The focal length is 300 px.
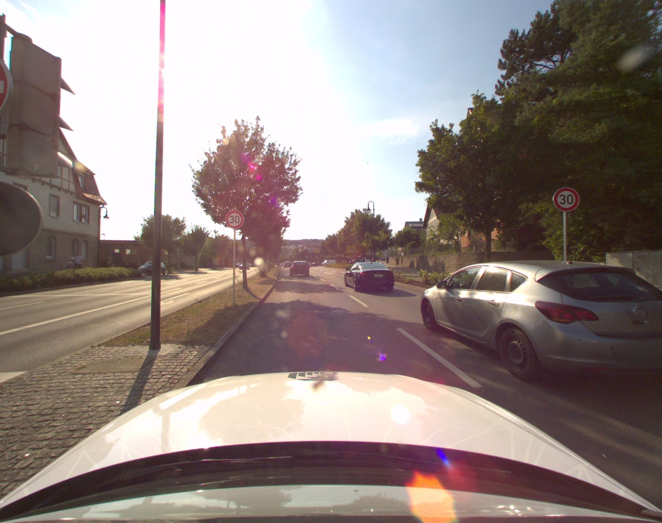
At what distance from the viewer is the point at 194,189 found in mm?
13756

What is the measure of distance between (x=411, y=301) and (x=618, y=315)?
771cm

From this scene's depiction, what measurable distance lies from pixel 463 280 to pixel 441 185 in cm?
747

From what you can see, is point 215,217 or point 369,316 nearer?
point 369,316

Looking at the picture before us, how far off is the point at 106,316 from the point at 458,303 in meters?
8.95

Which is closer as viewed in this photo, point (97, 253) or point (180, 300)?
point (180, 300)

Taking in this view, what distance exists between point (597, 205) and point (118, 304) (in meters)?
17.4

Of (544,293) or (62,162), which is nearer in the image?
(62,162)

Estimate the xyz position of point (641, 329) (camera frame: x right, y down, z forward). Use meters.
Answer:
(2.97, 0.65, 3.19)

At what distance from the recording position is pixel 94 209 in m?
25.3

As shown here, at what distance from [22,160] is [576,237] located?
591 inches

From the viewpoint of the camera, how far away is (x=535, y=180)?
30.6 feet

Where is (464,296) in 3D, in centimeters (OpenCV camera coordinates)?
(220, 57, 530)

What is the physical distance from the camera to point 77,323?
23.1 feet

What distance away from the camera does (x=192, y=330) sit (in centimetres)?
600

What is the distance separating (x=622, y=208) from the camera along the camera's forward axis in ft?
32.3

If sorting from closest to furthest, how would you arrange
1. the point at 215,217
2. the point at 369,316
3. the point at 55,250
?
the point at 369,316 < the point at 215,217 < the point at 55,250

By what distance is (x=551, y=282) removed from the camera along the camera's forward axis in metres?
3.76

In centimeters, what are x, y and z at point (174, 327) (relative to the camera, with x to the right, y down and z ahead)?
(-332, 137, 618)

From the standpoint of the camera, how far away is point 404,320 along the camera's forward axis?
296 inches

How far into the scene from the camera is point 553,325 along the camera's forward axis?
136 inches

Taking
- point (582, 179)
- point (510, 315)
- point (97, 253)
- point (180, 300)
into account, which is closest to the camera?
point (510, 315)

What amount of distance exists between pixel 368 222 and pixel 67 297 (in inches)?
1162
